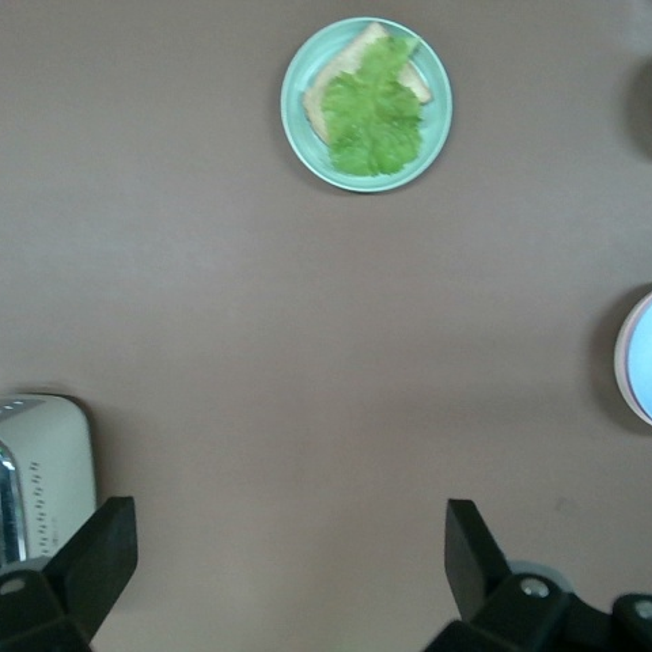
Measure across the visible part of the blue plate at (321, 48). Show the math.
Real span ≈ 20.0 cm
Edge pixels: (281, 105), (451, 105)
Span in pixels = 451 - 281 = 170 px
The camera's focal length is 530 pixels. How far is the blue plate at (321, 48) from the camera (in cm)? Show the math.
Distance from the camera = focal length * real span / span in pixels = 530 * 20.0 / 170 = 62.4 cm
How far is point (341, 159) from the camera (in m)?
0.62
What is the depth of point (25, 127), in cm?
63.0
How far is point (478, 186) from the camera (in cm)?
64.7
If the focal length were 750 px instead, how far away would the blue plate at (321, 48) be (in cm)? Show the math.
Distance from the camera = focal length * real span / span in pixels = 750 * 20.0 / 170 = 88.2 cm
